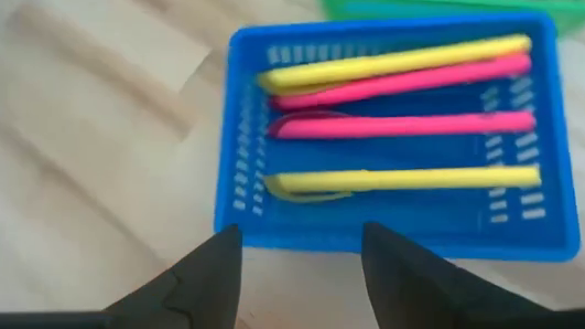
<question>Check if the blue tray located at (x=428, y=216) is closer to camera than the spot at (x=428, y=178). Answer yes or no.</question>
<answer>No.</answer>
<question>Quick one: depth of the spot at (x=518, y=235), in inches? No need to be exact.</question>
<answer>7 in or so.</answer>
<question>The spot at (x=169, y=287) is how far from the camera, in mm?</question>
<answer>63 mm, roughly.</answer>
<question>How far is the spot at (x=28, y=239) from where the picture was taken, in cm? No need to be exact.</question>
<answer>Around 23 cm.</answer>
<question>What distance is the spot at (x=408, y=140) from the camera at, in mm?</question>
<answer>About 221 mm from the camera.</answer>
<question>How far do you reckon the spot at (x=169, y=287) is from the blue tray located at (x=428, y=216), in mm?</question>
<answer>Around 177 mm.</answer>
